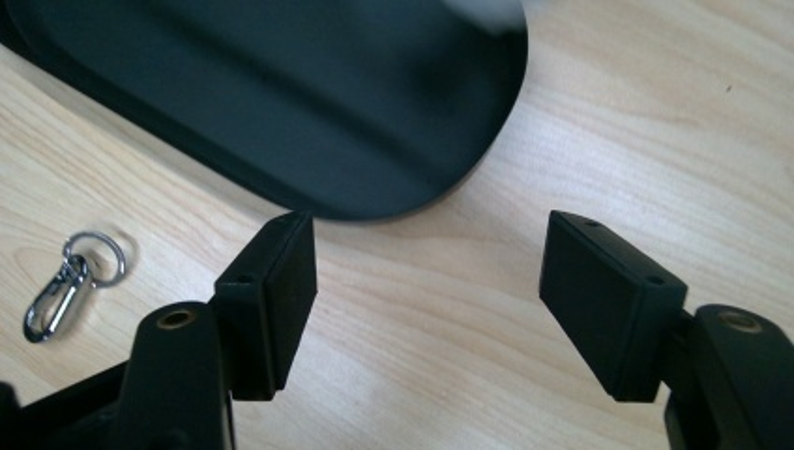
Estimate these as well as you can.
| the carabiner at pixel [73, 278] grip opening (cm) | 1.5 |
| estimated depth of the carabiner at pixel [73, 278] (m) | 0.204 |
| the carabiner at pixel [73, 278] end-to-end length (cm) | 4.6 |
